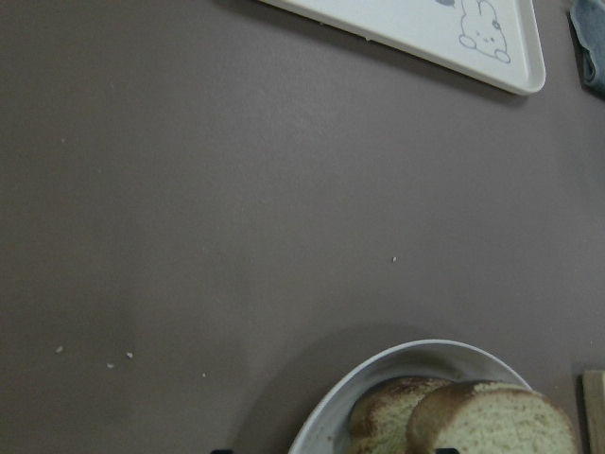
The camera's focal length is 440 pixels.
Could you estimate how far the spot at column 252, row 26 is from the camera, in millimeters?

Approx. 278 mm.

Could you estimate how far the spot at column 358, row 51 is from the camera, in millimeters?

Approx. 314 mm.

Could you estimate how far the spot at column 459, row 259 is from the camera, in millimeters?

Approx. 303 mm.

